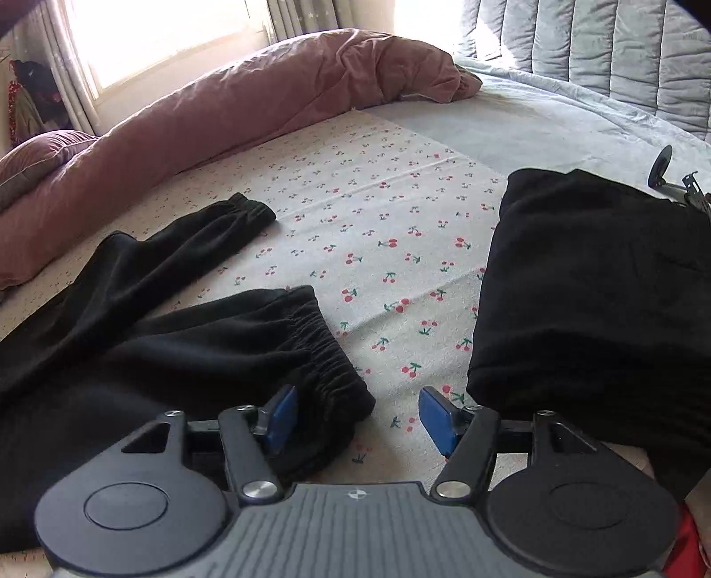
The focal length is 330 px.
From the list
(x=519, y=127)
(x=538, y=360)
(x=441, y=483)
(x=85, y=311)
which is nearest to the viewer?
(x=441, y=483)

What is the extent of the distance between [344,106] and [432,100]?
204 mm

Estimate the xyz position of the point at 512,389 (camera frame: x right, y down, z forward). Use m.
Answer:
(0.080, 0.040, 0.158)

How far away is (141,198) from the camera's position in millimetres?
556

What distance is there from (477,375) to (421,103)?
0.683m

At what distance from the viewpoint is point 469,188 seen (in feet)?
1.117

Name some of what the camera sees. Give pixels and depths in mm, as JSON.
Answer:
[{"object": "bed", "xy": [378, 187], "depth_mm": 373}]

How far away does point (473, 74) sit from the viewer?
2.103ft

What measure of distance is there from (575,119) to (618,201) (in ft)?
1.478

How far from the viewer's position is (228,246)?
1.058 feet

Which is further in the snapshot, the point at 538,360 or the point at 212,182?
the point at 212,182

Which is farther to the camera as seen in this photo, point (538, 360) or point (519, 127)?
point (519, 127)

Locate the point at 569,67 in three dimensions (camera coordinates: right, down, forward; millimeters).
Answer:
(545, -642, 549)

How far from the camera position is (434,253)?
27.0cm

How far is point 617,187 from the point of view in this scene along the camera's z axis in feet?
0.801

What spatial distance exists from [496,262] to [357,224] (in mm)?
150

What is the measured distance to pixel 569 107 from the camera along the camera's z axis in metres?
0.547

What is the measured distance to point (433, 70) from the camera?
59.9 cm
